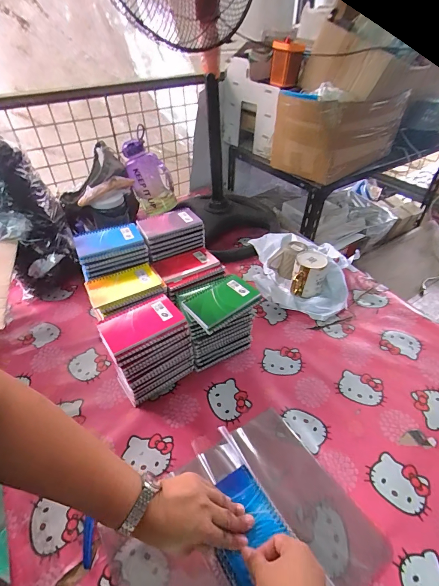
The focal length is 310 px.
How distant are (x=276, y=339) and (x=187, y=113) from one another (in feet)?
2.826

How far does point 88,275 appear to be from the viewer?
62.7 cm

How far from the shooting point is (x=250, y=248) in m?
0.940

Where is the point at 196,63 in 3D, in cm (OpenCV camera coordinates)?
(-10.3, -104.5, 141.6)

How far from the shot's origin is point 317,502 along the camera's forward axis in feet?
1.545

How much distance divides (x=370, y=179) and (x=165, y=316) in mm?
1467

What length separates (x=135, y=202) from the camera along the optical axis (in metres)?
1.083

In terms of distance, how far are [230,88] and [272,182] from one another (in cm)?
42.0

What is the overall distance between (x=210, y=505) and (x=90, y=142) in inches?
39.54

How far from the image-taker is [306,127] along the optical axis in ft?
2.785

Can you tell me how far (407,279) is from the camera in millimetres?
1302

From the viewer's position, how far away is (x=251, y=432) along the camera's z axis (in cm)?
55.1

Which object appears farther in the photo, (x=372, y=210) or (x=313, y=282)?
(x=372, y=210)

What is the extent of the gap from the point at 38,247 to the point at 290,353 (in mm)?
661

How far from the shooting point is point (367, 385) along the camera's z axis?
2.003 ft

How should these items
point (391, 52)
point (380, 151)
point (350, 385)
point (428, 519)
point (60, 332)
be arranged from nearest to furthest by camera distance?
point (428, 519)
point (350, 385)
point (60, 332)
point (391, 52)
point (380, 151)

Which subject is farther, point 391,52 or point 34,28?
point 34,28

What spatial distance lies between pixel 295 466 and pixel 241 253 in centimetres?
59.5

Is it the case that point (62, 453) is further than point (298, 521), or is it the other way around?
point (298, 521)

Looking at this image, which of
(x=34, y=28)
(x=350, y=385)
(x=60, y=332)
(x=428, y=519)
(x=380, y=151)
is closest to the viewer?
(x=428, y=519)

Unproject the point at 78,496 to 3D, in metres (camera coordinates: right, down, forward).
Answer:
(-0.149, 0.214, 0.327)

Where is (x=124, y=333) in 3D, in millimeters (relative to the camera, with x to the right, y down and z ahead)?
(-158, 67, 517)

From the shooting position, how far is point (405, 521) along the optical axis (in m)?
0.448
